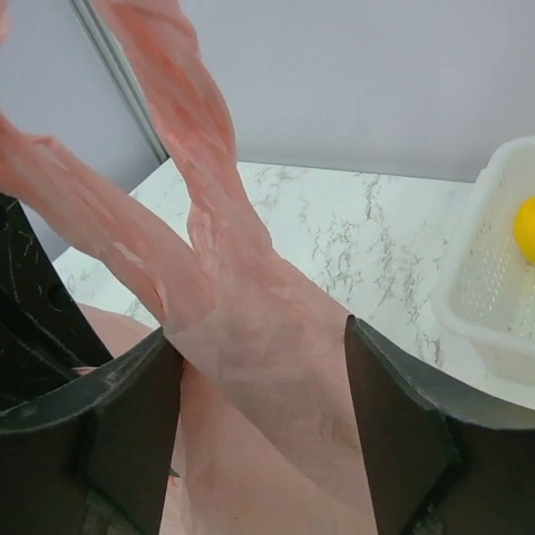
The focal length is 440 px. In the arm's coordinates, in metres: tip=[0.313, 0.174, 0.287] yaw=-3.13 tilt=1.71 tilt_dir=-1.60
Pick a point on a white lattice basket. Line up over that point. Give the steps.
White lattice basket: pixel (493, 300)
Going straight down, the gripper lands at: (266, 329)
Offset right in the image ≈ 0.152 m
Offset up in the image ≈ 0.189 m
Image right, in the arm's axes = (cos(yaw), sin(yaw)) = (cos(-3.13), sin(-3.13)) = (-1.000, -0.012)
Image up, in the arm's axes = (-sin(yaw), cos(yaw)) = (0.012, -1.000)
Move = offset right × image right + offset up × image up = 0.152 × (-1.000, -0.012) + 0.189 × (0.012, -1.000) = (-0.150, -0.191) m
Goal = tip + move = (0.313, 0.174) + (-0.150, -0.191) = (0.163, -0.017) m
Distance to move = √((-0.150)² + (-0.191)²) = 0.243 m
Already lined up (within 0.02 m)? 0.243 ≥ 0.02, so no
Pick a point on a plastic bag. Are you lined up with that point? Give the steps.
Plastic bag: pixel (275, 398)
Going straight down, the gripper lands at: (266, 329)
Offset right in the image ≈ 0.003 m
Offset up in the image ≈ -0.028 m
Image right, in the arm's axes = (cos(yaw), sin(yaw)) = (cos(-3.13), sin(-3.13)) = (-1.000, -0.012)
Image up, in the arm's axes = (-sin(yaw), cos(yaw)) = (0.012, -1.000)
Move = offset right × image right + offset up × image up = 0.003 × (-1.000, -0.012) + (-0.028) × (0.012, -1.000) = (-0.003, 0.028) m
Goal = tip + move = (0.313, 0.174) + (-0.003, 0.028) = (0.310, 0.202) m
Distance to move = √((-0.003)² + 0.028²) = 0.028 m
Lined up (within 0.02 m)? 0.028 ≥ 0.02, so no
